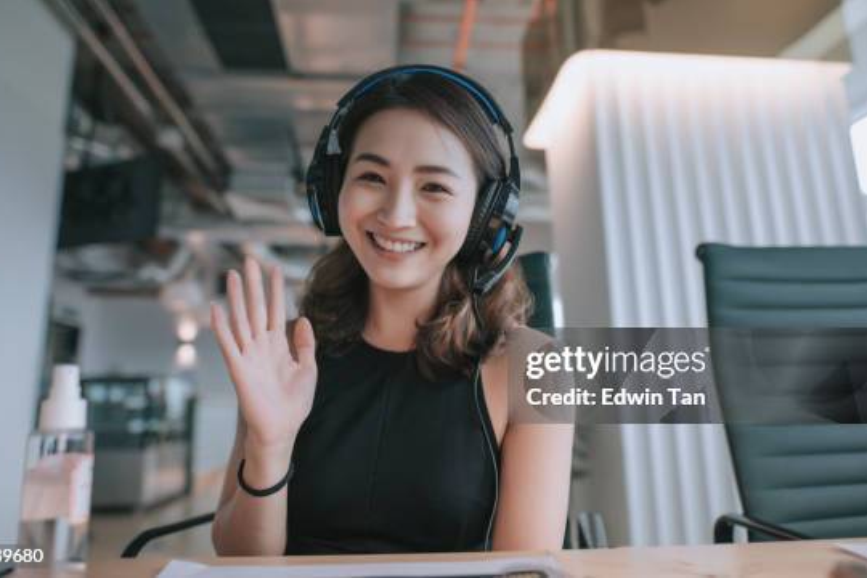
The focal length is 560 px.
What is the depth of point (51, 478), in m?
0.54
